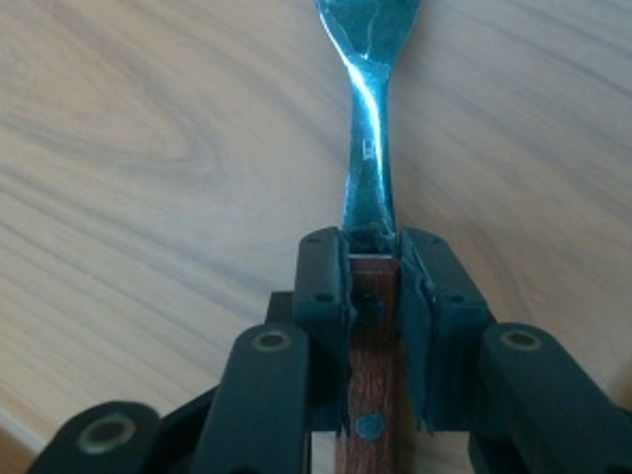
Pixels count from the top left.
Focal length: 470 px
viewer distance to the wooden handle seen at (370,408) (millimeters) = 93
straight-line distance the wooden handle seen at (370,408) to the point at (99,370) (millimeters) = 96
the point at (144,107) depth value (millimeters) = 133
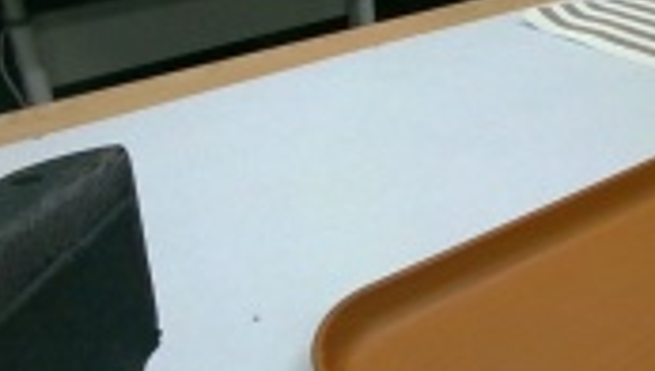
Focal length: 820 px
viewer distance to the point at (54,73) (millimeters) = 1712
straight-line distance the point at (653,335) to the point at (456,66) (millimeters) = 271
the point at (535,172) depth value (millimeters) = 352
